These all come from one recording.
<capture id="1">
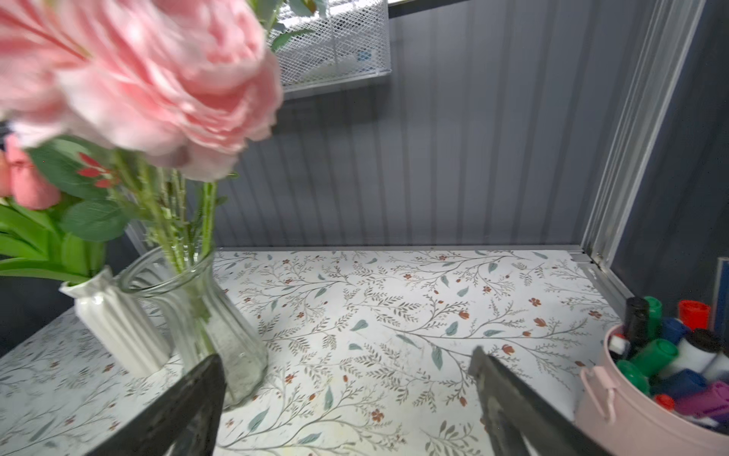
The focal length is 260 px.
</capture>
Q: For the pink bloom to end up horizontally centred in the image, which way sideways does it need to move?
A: right
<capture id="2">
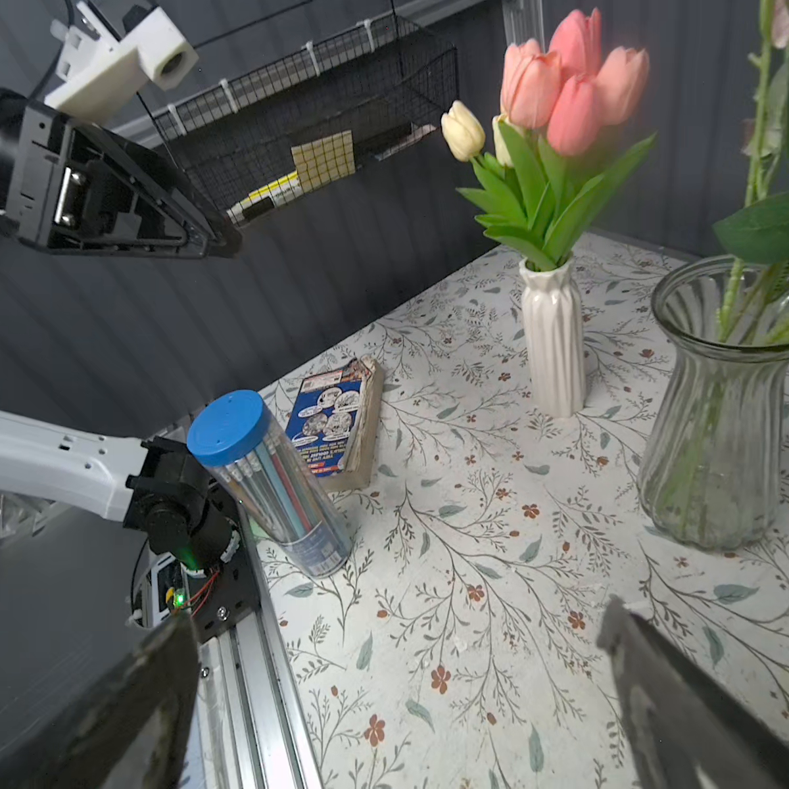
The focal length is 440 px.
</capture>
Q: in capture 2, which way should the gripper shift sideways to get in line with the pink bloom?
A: right
